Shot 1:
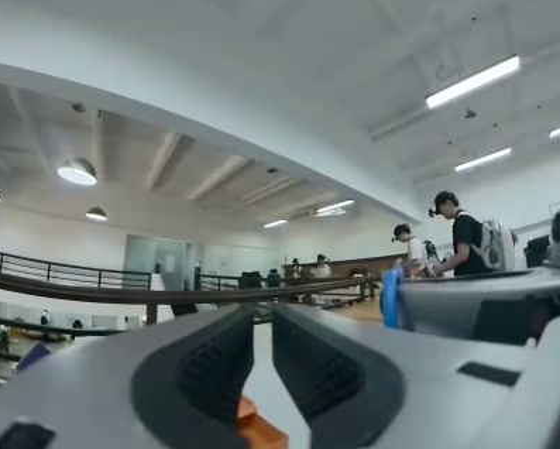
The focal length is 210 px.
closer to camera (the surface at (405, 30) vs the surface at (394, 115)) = surface at (405, 30)
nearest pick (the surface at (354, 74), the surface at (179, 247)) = surface at (354, 74)
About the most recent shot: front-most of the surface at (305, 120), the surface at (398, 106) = surface at (305, 120)
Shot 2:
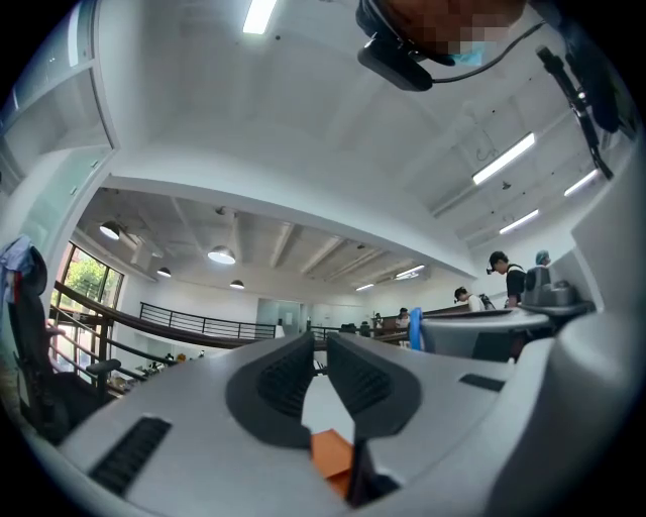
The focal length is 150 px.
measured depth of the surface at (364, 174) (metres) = 2.32
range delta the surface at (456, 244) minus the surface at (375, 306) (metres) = -3.34
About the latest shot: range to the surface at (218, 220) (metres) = 3.59
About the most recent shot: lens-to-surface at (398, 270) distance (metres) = 5.78
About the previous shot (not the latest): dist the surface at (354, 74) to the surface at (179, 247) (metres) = 6.83
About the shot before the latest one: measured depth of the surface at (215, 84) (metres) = 1.51
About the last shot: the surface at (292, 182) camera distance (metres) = 1.53
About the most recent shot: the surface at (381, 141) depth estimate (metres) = 2.04
